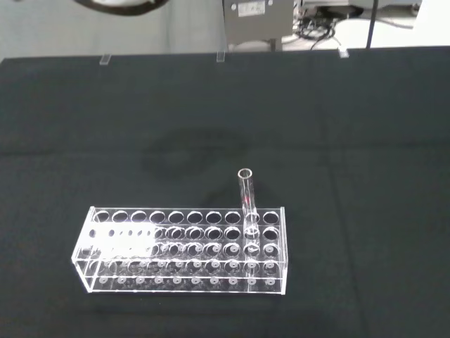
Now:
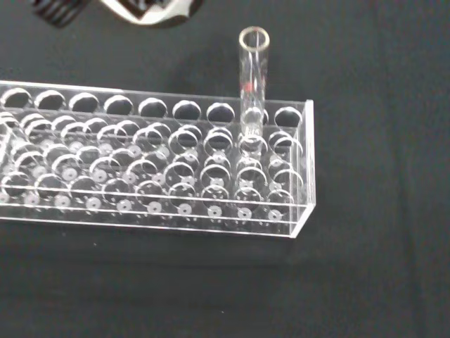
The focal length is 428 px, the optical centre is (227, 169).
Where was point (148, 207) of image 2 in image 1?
[191, 277]
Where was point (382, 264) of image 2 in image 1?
[341, 308]
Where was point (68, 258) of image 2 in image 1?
[143, 312]
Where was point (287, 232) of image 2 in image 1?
[279, 290]
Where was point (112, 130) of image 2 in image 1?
[168, 236]
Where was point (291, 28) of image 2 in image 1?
[275, 173]
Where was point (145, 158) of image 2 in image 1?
[189, 251]
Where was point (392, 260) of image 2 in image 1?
[347, 306]
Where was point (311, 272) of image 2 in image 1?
[295, 315]
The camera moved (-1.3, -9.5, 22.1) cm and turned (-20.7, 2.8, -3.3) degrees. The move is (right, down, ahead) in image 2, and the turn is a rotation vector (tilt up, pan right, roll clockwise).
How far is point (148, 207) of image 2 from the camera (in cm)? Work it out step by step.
In image 1: (191, 277)
Lens distortion: small
Without the rotation = (191, 277) rotated by (20.7, -2.8, 3.3) degrees = (169, 117)
Parallax in y = 117 - 207 = -90 px
Pixels from centre = 117 - 169 = -52 px
Depth = (focal length * move down - pixels from centre * move ahead) / parallax = (428 * (-9.5) - (-52) * 22.1) / (-90) = (-4066 - (-1149.2)) / (-90) = -2916.8 / (-90) = 32.4 cm
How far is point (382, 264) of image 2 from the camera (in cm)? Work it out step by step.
In image 1: (341, 308)
Lens distortion: small
Without the rotation = (341, 308) rotated by (20.7, -2.8, 3.3) degrees = (310, 153)
Parallax in y = 153 - 264 = -111 px
Pixels from centre = 153 - 169 = -16 px
Depth = (focal length * move down - pixels from centre * move ahead) / parallax = (428 * (-9.5) - (-16) * 22.1) / (-111) = (-4066 - (-353.6)) / (-111) = -3712.4 / (-111) = 33.4 cm
